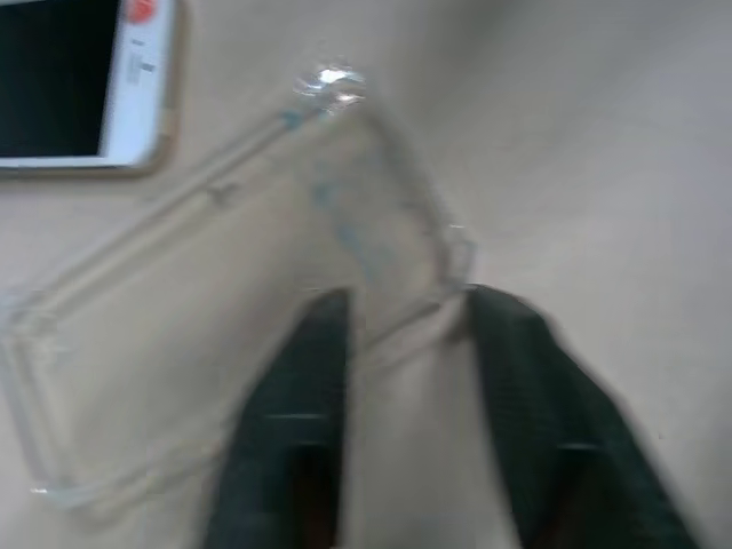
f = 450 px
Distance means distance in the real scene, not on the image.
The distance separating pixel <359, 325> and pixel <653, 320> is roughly 58 millimeters.
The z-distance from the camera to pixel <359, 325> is 99 millimeters.
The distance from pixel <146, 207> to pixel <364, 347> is 67 millimeters.
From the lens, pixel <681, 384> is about 83 millimeters away.
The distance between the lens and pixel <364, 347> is 98 millimeters.
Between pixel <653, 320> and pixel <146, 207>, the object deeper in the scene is pixel <146, 207>.
